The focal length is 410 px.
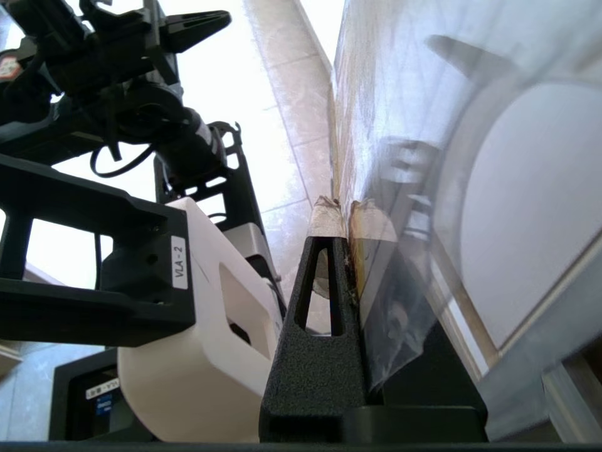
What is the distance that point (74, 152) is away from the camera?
19.54 inches

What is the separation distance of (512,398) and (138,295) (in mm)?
382

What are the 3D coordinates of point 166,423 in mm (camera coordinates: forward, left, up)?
(264, 87, -128)

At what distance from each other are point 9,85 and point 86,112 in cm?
7.2

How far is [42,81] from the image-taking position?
1.387 ft

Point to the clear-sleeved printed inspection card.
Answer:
(411, 188)

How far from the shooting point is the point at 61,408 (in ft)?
1.441

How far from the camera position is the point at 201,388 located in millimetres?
257

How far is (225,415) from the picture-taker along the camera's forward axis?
0.926 feet

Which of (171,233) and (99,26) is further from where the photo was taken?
(99,26)

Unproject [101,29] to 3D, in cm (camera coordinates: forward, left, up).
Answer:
(41.2, 20.0, 19.9)

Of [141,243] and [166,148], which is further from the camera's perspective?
[166,148]

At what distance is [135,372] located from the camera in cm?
24.5

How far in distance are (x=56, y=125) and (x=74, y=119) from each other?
0.023 m

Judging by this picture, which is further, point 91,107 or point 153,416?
point 91,107

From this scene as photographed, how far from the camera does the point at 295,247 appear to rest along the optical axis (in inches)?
60.53

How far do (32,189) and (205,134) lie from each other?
0.341 meters

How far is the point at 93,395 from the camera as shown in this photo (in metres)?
0.449
